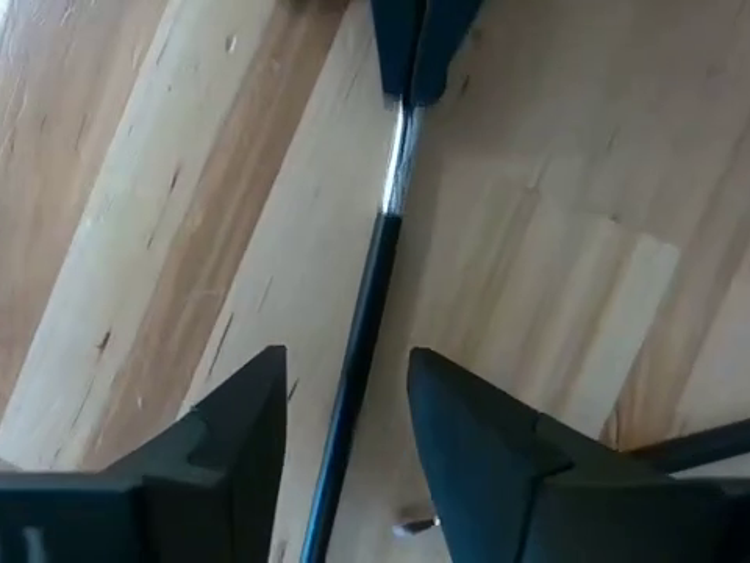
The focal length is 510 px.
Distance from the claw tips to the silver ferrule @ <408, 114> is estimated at 0.058 metres.
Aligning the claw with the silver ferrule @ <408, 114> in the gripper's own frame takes 0.012 metres right and 0.053 metres up.
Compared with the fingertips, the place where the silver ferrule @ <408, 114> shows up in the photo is higher.
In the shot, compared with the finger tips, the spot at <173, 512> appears lower.
